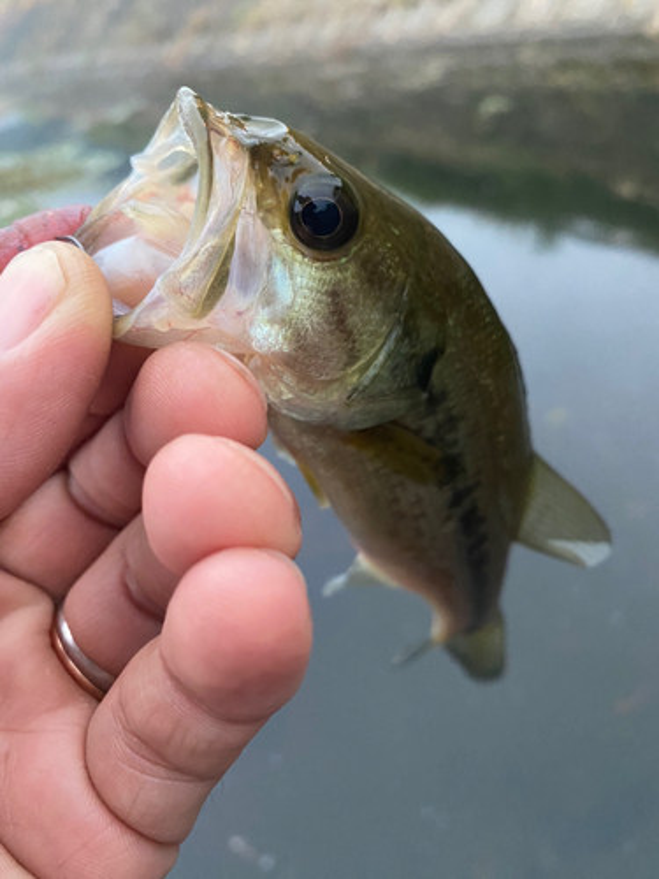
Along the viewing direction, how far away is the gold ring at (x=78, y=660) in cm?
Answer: Maybe 14.9 centimeters.
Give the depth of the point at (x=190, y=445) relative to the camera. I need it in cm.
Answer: About 11.5 centimeters.
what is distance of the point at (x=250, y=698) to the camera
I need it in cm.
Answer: Around 11.5 centimeters.
